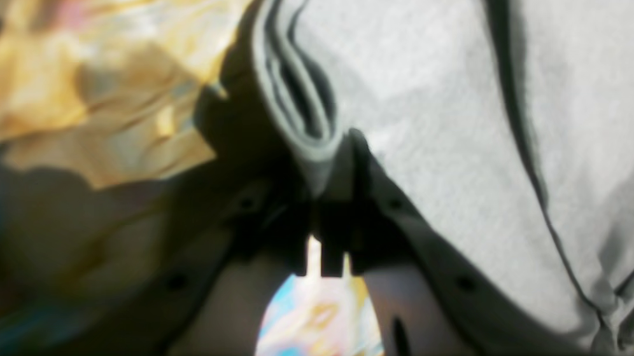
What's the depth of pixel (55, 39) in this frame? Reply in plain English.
Along the camera's viewing axis, pixel (55, 39) is 3 inches out.

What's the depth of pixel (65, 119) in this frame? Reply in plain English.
Along the camera's viewing axis, pixel (65, 119) is 4 inches out.

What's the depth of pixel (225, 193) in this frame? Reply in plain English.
Along the camera's viewing axis, pixel (225, 193) is 5 inches out.

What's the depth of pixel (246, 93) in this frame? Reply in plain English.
Along the camera's viewing axis, pixel (246, 93) is 4 inches out.

